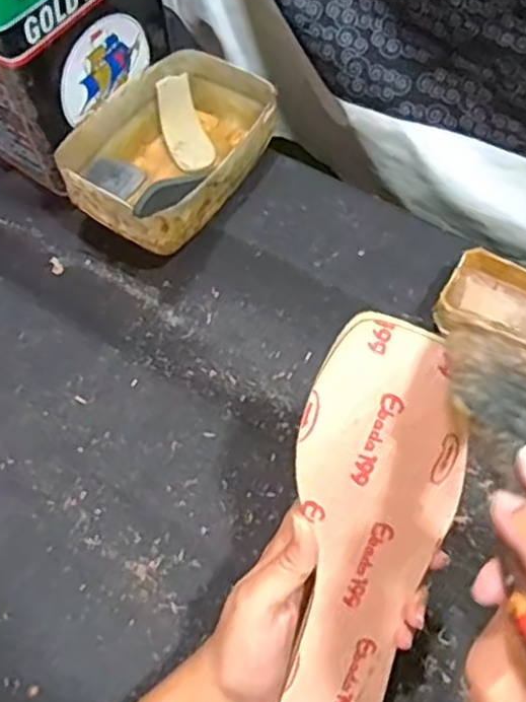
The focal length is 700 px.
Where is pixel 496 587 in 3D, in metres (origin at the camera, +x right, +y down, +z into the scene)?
(0.075, 0.075, 0.237)

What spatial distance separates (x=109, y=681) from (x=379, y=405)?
240mm

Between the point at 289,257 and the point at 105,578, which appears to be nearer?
the point at 105,578

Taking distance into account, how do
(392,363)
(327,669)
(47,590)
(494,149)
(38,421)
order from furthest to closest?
(494,149) > (38,421) > (47,590) > (327,669) > (392,363)

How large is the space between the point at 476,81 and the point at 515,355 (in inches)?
17.64

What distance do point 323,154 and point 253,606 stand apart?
0.70 meters

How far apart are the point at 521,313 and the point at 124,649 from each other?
360 mm

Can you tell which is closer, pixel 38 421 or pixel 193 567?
pixel 193 567

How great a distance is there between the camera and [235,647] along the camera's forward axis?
14.27 inches

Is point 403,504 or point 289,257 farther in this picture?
point 289,257

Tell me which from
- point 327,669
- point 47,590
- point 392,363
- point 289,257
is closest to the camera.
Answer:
point 392,363

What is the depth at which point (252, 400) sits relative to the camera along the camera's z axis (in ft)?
1.78

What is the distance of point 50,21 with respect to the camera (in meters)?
0.48

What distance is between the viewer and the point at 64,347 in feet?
1.82

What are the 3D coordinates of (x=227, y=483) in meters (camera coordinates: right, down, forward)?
(-0.024, 0.088, 0.495)

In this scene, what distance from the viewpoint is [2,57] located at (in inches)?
18.92

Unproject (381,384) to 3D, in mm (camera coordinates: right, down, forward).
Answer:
(57, 15, 340)

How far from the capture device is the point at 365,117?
723 mm

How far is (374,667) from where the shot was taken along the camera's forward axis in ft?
1.28

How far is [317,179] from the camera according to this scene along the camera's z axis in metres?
0.61

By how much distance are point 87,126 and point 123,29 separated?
0.277 ft

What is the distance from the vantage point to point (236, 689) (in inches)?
14.48

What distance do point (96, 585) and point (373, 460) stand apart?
0.22 meters
